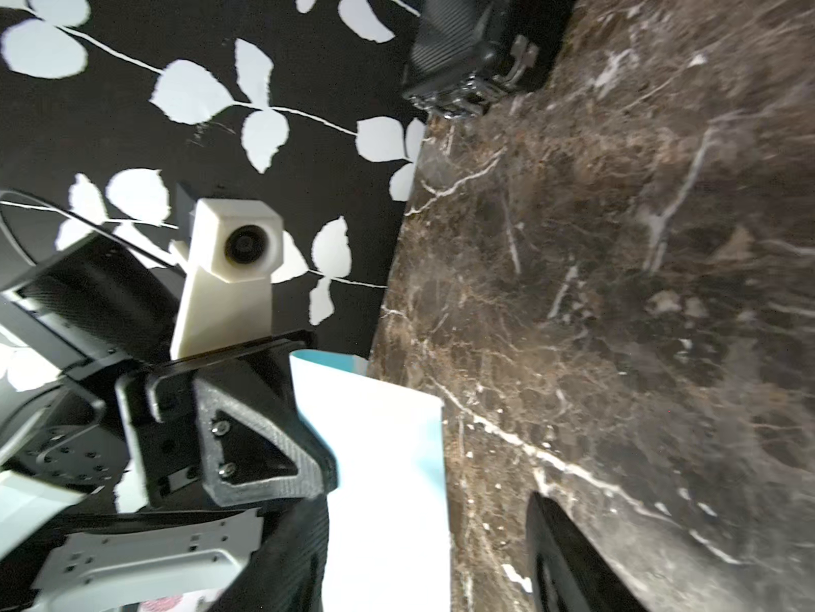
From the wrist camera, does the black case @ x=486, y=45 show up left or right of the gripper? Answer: right
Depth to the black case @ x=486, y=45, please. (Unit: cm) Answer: 27.6
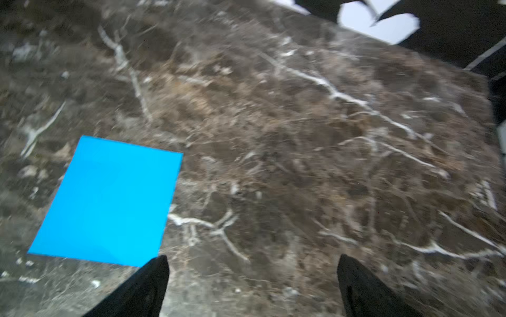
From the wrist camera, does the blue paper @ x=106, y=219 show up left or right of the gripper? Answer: left
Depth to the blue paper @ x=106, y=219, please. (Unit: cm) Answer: 19.1
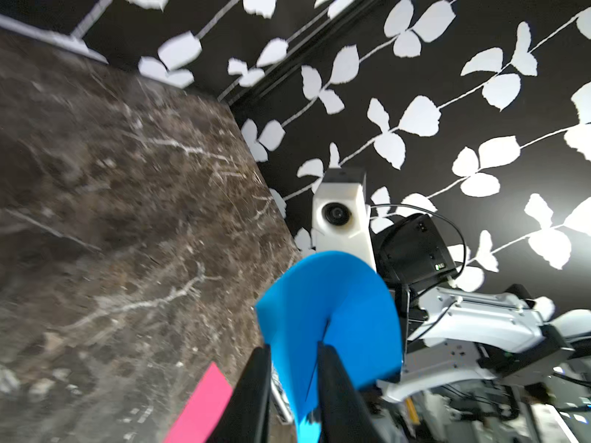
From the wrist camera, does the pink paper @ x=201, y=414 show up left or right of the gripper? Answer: left
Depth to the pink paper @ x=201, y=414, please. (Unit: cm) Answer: 31.9
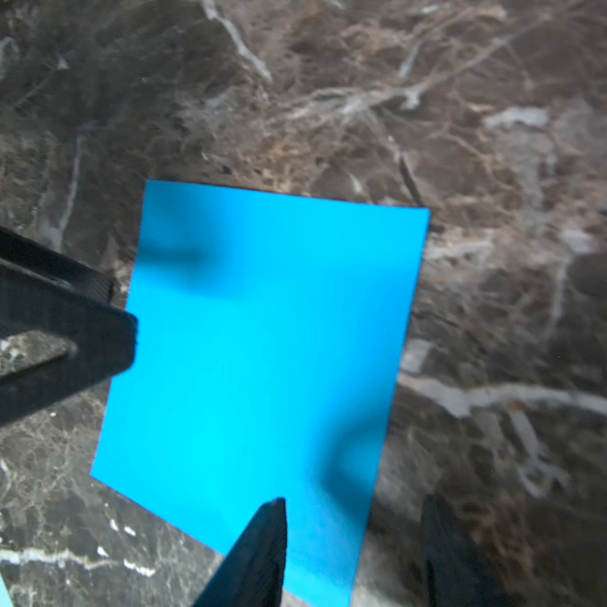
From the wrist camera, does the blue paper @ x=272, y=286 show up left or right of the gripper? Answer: left
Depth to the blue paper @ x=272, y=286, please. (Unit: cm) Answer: 12.2
